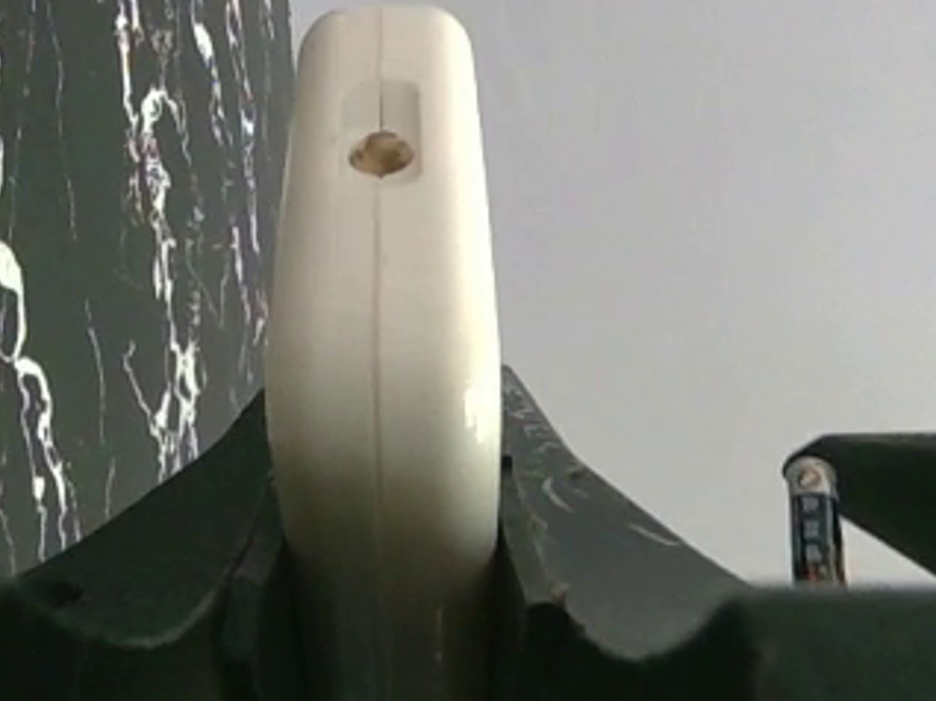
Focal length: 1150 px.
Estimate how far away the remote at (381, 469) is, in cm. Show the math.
Physical size ~ 1.7 cm
Opposite edges: (272, 469), (501, 469)
Size in pixels = 501 - 272 = 229 px
Distance from the camera = focal length * physical size / size in pixels = 1150 * 1.7 / 229 = 8.5 cm
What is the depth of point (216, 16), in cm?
55.4
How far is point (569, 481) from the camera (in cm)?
10.1
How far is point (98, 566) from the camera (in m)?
0.080
